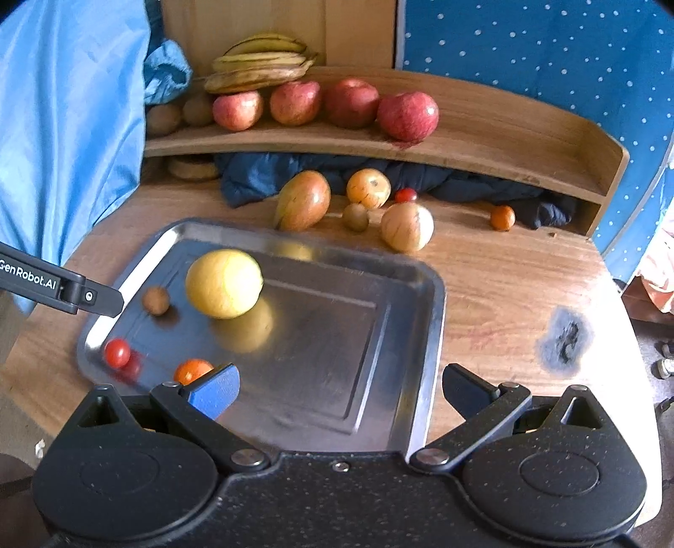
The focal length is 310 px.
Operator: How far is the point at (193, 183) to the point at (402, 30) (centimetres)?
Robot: Around 35.3 cm, point to point.
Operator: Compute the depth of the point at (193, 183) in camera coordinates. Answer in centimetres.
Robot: Its depth is about 40.1 cm.
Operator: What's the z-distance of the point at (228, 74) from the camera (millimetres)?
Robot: 292 mm or so.
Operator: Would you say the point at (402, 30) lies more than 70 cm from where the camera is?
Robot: No
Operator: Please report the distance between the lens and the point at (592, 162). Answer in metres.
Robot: It's roughly 0.300 m from the lens.
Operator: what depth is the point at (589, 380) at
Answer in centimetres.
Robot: The depth is 20.7 cm.
